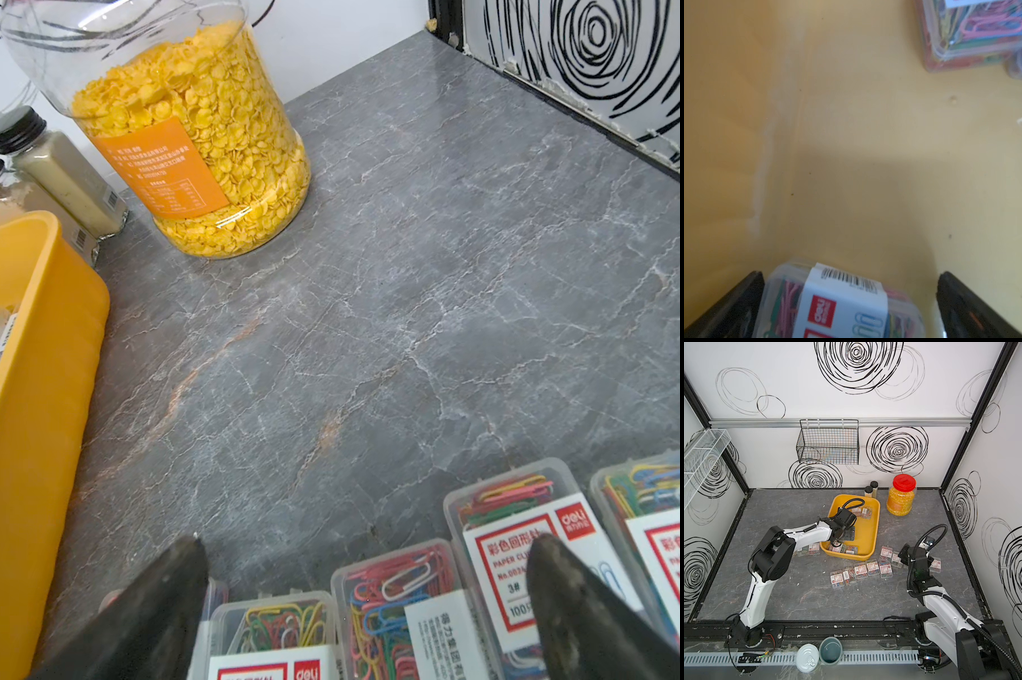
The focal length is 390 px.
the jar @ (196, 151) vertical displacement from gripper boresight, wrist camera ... up 3.0 in
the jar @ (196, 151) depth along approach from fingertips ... 7.9 in
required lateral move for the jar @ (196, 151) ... left
